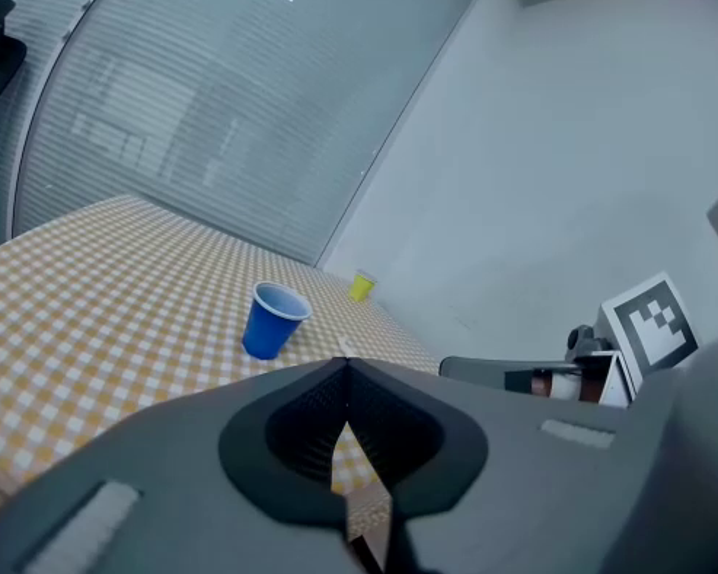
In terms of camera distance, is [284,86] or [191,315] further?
[284,86]

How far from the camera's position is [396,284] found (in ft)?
2.630

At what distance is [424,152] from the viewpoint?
68.3 centimetres

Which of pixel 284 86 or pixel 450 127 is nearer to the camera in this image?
pixel 284 86

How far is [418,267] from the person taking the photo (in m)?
0.735

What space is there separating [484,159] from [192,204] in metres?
0.841

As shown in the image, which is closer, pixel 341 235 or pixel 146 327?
pixel 146 327

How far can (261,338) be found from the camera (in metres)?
0.231

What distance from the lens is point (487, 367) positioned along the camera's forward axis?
0.470 ft

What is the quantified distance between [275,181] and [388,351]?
0.539 meters

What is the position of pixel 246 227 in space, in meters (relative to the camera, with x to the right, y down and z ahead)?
(-0.331, -0.169, 0.583)

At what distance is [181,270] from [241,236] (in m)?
0.336

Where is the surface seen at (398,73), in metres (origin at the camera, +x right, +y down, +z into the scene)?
(0.146, -0.705, 0.531)

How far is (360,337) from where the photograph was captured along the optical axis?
0.448 metres

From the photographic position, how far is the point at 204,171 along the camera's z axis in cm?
45.5

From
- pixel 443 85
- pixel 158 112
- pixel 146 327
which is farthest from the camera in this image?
pixel 443 85

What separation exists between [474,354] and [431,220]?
44.0cm

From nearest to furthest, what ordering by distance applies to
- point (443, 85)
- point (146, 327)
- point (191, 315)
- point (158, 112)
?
point (146, 327), point (191, 315), point (158, 112), point (443, 85)

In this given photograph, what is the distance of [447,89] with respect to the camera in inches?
21.88

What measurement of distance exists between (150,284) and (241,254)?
269 millimetres

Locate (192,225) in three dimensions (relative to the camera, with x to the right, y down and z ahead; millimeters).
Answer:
(-411, -144, 444)

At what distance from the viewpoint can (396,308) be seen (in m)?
0.782

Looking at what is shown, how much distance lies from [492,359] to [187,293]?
62.6cm
